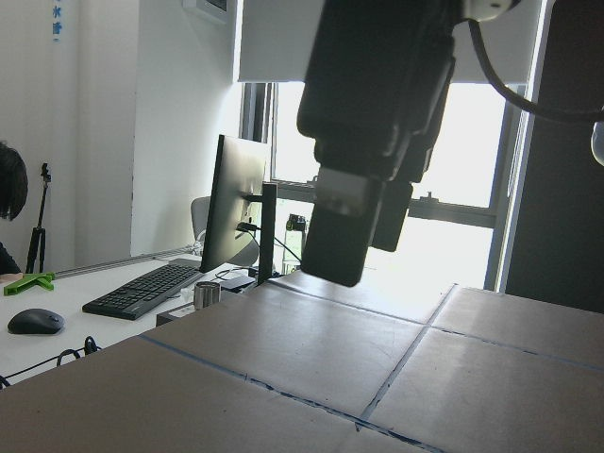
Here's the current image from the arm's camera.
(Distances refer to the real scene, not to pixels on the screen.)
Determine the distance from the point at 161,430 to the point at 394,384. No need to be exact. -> about 33 cm
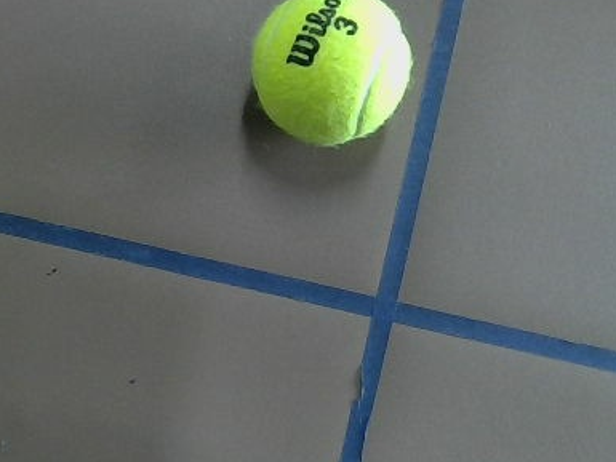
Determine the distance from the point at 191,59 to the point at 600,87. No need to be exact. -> about 20 cm
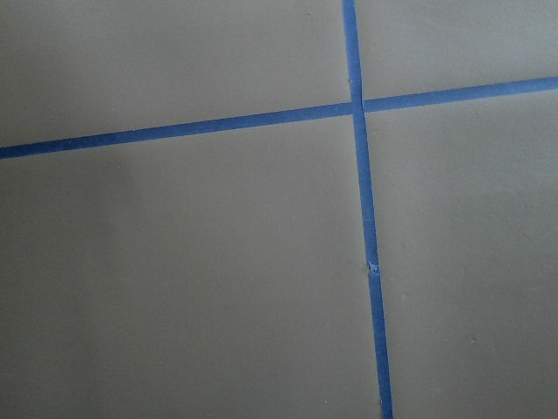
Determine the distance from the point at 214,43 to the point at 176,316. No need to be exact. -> about 24 cm
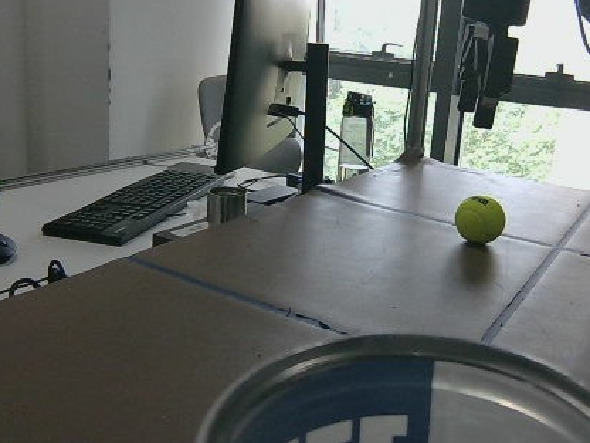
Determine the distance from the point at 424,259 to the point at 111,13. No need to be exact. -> about 179 cm
